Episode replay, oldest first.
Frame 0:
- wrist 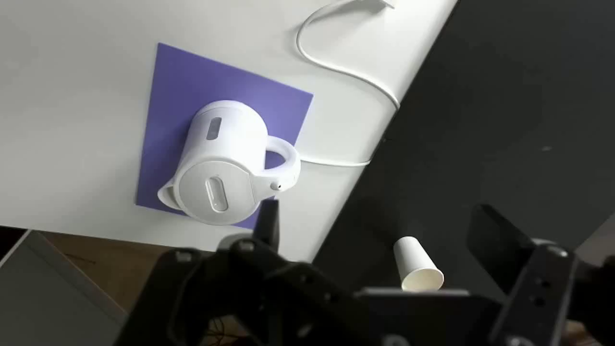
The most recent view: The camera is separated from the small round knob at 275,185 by 49.3 cm.
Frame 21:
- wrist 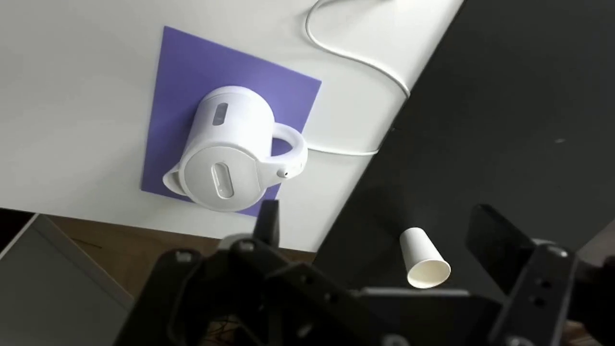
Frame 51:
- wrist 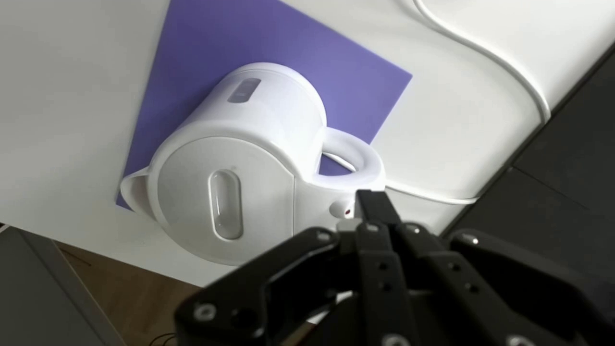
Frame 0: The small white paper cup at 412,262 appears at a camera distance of 71.9 cm.
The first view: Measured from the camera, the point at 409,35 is 56.7 cm away.
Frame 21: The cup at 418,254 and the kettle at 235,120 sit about 45.5 cm from each other.
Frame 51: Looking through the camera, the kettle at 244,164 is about 23.6 cm away.
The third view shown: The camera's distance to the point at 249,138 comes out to 23.0 cm.
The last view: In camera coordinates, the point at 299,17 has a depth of 35.5 cm.
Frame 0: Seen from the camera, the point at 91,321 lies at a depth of 164.4 cm.
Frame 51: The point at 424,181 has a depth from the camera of 43.1 cm.
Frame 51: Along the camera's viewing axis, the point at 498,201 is 43.0 cm out.
